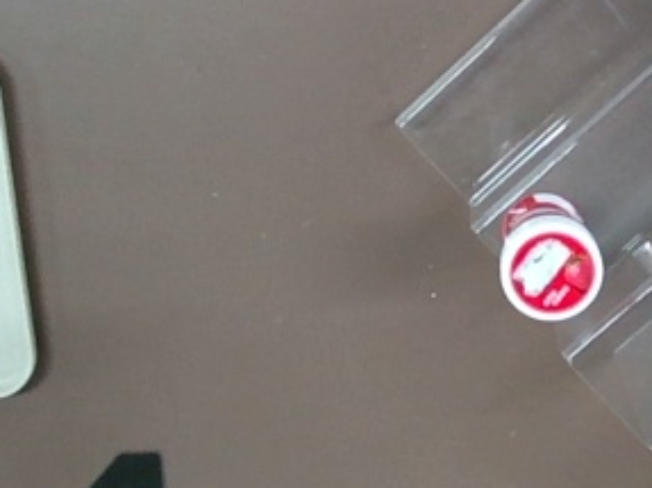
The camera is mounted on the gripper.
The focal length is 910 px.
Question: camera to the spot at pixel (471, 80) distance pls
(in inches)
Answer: 23.7 inches

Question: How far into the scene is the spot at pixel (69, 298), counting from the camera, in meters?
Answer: 0.703 meters

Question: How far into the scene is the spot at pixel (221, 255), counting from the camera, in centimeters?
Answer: 67.3 centimeters

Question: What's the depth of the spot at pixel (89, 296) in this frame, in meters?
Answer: 0.700 meters

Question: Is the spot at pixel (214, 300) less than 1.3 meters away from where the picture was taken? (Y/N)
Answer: Y

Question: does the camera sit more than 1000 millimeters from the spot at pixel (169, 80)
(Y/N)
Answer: N

